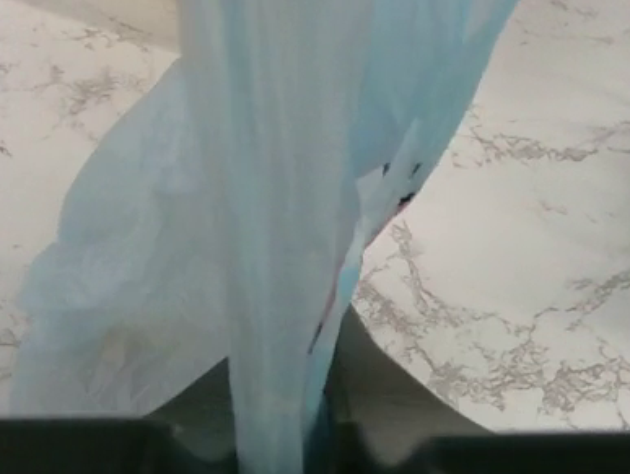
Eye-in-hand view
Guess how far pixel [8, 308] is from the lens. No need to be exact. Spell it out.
thirty-four centimetres
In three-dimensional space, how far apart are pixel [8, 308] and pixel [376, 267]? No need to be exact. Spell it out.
twenty-one centimetres
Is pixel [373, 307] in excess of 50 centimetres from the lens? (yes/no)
no
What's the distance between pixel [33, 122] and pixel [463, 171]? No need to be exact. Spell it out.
twenty-seven centimetres
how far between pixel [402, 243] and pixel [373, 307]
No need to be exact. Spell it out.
five centimetres
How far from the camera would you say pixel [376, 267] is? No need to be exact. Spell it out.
thirty-eight centimetres
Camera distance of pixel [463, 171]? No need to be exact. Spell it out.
forty-two centimetres
